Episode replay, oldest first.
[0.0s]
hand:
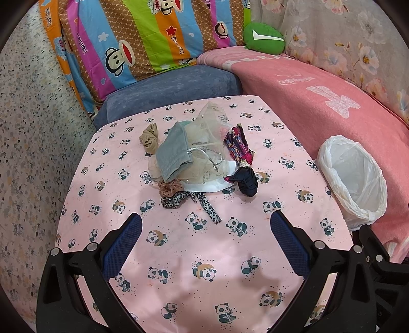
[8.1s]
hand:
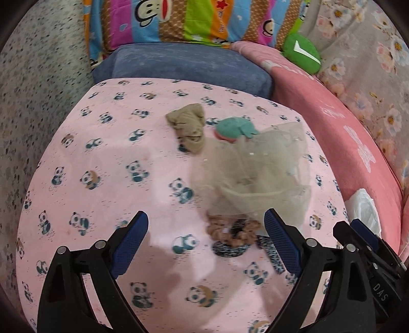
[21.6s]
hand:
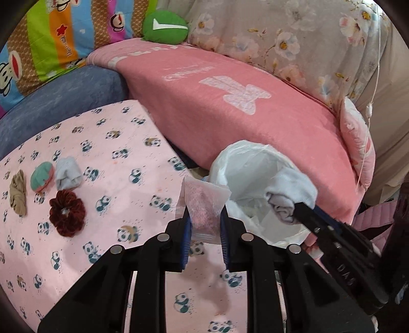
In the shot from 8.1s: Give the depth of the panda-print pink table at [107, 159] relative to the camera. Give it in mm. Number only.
214
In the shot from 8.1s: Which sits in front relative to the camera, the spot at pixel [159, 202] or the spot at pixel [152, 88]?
spot at pixel [159, 202]
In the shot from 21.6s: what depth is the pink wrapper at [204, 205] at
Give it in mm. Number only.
115
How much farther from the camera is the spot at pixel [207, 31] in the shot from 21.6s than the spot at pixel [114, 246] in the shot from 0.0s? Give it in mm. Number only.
732
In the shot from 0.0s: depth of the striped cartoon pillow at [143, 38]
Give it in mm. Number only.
651
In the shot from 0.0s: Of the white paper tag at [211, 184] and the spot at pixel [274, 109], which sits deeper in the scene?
spot at pixel [274, 109]
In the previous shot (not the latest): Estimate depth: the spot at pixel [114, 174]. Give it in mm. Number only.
203
